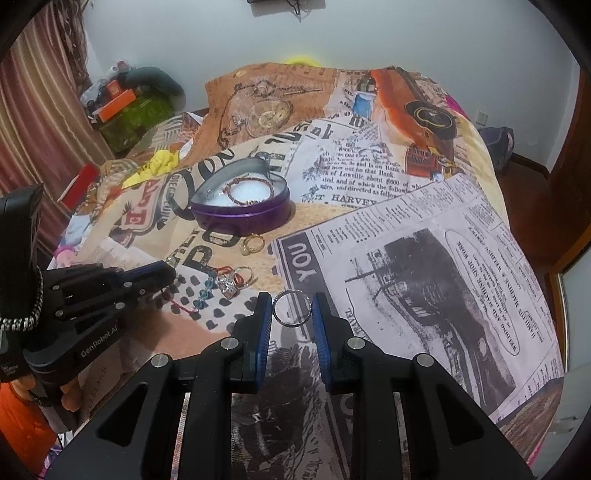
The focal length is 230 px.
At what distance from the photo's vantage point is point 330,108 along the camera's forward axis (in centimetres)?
41.0

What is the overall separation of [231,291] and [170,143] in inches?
37.86

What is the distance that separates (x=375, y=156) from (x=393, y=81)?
1.583 ft

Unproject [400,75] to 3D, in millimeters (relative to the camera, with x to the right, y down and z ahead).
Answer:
(339, -508, 485)

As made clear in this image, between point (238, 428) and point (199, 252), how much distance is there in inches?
6.29

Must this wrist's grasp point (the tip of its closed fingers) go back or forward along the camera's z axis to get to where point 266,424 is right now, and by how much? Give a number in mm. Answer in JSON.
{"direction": "back", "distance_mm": 37}

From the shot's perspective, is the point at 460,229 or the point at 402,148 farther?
the point at 402,148

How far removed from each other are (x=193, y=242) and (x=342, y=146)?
0.729 ft

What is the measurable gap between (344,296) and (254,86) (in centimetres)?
59.6

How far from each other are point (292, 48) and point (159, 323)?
1.444m

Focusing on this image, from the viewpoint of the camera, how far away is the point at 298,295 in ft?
0.553

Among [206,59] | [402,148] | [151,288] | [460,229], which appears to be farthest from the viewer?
[206,59]

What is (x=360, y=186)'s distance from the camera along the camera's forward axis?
24.1 centimetres

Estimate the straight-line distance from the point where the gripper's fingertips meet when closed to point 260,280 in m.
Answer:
0.060

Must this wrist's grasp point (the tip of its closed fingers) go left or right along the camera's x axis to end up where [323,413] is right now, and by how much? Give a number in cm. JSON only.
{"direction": "right", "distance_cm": 1.7}

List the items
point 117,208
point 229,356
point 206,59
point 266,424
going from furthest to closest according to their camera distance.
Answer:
point 206,59 → point 117,208 → point 266,424 → point 229,356

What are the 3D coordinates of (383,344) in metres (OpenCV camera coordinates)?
(0.059, 0.062, 0.122)

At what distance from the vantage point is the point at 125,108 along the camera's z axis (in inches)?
39.15

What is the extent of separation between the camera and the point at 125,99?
0.957 meters

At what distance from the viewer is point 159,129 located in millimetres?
912

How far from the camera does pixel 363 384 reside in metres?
0.055

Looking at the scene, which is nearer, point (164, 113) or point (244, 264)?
point (244, 264)

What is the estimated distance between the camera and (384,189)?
0.232 m

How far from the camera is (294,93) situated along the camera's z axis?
1.611 ft

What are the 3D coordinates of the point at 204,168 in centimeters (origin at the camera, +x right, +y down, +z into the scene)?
(-13.0, -11.8, 32.8)

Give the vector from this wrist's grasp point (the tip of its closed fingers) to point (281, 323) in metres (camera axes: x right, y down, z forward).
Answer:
(-0.006, 0.020, 0.026)

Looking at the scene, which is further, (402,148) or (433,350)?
(402,148)
